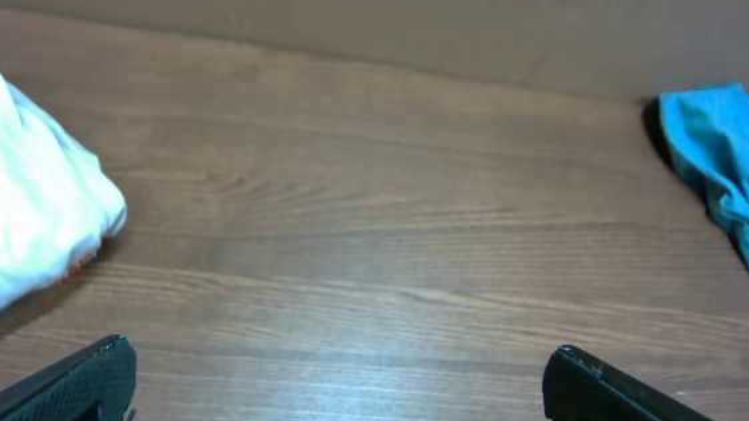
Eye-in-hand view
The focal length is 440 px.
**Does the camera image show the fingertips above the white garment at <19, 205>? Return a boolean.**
False

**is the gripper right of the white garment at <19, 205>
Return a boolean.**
True

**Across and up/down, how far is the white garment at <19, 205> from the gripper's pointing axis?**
Left 24.5cm, then down 7.0cm

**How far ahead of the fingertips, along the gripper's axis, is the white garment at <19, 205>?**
Approx. 22.1cm

